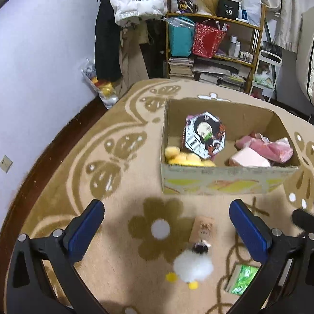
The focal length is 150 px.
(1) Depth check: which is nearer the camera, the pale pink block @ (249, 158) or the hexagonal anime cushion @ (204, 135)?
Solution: the hexagonal anime cushion
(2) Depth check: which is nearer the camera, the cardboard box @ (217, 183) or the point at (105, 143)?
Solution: the cardboard box @ (217, 183)
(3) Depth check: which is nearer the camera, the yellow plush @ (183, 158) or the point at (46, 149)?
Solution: the yellow plush @ (183, 158)
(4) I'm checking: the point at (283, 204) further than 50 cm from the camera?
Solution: nope
